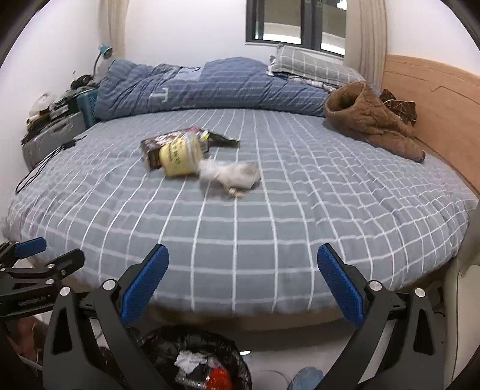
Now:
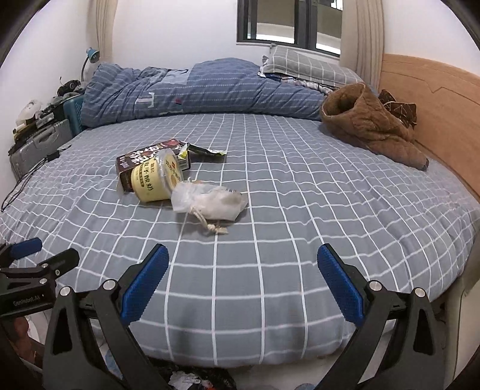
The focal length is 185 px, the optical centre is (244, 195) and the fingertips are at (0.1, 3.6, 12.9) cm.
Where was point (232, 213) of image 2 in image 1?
[248, 182]
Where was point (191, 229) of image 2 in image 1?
[214, 193]
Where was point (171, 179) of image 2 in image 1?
[196, 155]
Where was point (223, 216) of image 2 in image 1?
[242, 184]
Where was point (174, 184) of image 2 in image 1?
[198, 160]
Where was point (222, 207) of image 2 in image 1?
[240, 176]
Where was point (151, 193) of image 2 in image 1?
[178, 167]
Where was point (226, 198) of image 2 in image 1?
[244, 169]
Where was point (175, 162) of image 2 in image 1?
[198, 143]
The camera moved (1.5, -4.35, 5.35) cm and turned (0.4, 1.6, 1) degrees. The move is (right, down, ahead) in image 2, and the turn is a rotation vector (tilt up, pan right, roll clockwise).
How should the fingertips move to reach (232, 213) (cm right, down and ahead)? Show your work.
Same point in image 1: (248, 182)
Lens distortion: small
Without the rotation = (248, 182) rotated by (-0.4, -1.6, -1) degrees = (243, 183)
Disparity in y = 183 - 213 = -30 px
Pixels from centre = 183 - 195 = -12 px
Depth = (focal length * move down - pixels from centre * move ahead) / disparity = (185 * (-4.35) - (-12) * 5.35) / (-30) = (-804.75 - (-64.2)) / (-30) = -740.55 / (-30) = 24.7 cm
Right of the camera = (x - centre x) * depth / focal length = (232 - 244) * 24.7 / 185 = -1.6 cm
Down from the camera = (y - centre y) * depth / focal length = (213 - 195) * 24.7 / 185 = 2.4 cm
Offset = (right, down, depth) - fingertips = (-1.6, 2.4, 24.7) - (0.1, 3.6, 12.9) = (-1.7, -1.2, 11.8) cm
Between the fingers? no
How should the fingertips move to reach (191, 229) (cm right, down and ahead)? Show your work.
Same point in image 1: (214, 193)
Lens distortion: small
Without the rotation = (214, 193) rotated by (-0.4, -1.6, -1) degrees = (209, 195)
Disparity in y = 195 - 229 = -34 px
Pixels from centre = 195 - 195 = 0 px
Depth = (focal length * move down - pixels from centre * move ahead) / disparity = (185 * (-4.35) - 0 * 5.35) / (-34) = (-804.75 - 0) / (-34) = -804.75 / (-34) = 23.7 cm
Right of the camera: about -7.1 cm
Down from the camera: about 4.5 cm
Offset = (right, down, depth) - fingertips = (-7.1, 4.5, 23.7) - (0.1, 3.6, 12.9) = (-7.2, 0.9, 10.8) cm
Between the fingers? no
